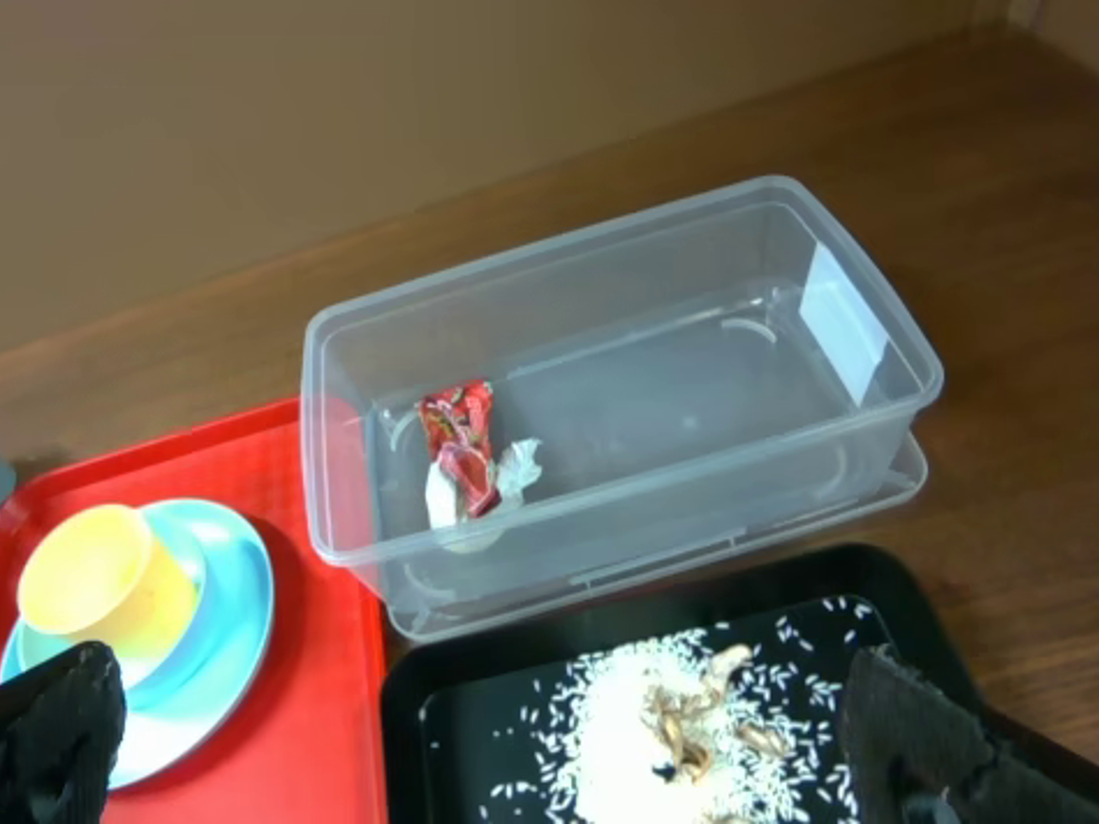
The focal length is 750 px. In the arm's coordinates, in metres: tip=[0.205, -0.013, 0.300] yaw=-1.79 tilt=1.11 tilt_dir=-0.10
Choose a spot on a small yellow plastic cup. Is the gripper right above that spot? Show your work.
Small yellow plastic cup: pixel (105, 591)
Where the gripper would land: below the picture
Gap right in the picture ≈ -0.256 m
Gap up in the picture ≈ 0.134 m
Picture right, in the arm's axes = (cos(yaw), sin(yaw)) = (cos(-1.79), sin(-1.79)) = (-0.217, -0.976)
Picture up, in the arm's axes = (-sin(yaw), cos(yaw)) = (0.976, -0.217)
Move = gap right × picture right + gap up × picture up = -0.256 × (-0.217, -0.976) + 0.134 × (0.976, -0.217) = (0.186, 0.221) m
Target = tip + move = (0.205, -0.013) + (0.186, 0.221) = (0.391, 0.208) m
Distance to move = √(0.186² + 0.221²) = 0.289 m
Lined up (within 0.02 m)? 0.289 ≥ 0.02, so no
